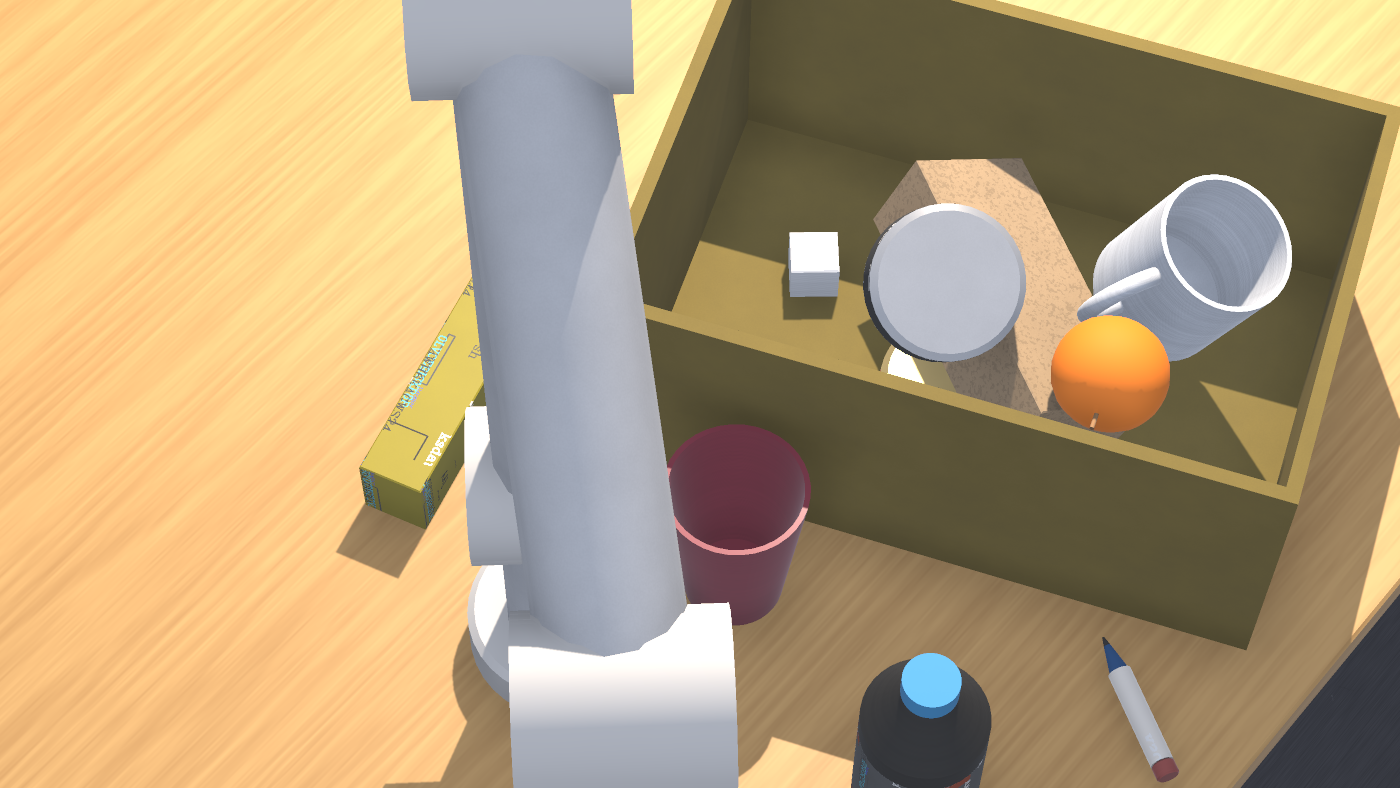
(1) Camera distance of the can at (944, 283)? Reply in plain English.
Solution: The depth of the can at (944, 283) is 5.5 ft.
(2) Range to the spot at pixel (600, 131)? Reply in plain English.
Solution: The depth at the spot at pixel (600, 131) is 4.0 ft.
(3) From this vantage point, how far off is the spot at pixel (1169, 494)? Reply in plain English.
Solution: Relative to the camera, the spot at pixel (1169, 494) sits at a depth of 5.4 ft.
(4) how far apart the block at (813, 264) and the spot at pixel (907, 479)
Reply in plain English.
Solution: The actual distance between the block at (813, 264) and the spot at pixel (907, 479) is close to 0.6 ft.
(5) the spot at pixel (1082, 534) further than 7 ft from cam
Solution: no
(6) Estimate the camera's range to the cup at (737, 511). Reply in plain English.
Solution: The range from the camera to the cup at (737, 511) is 5.7 ft.
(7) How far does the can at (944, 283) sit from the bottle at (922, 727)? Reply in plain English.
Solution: The vector from the bottle at (922, 727) to the can at (944, 283) has a length of 0.8 ft.
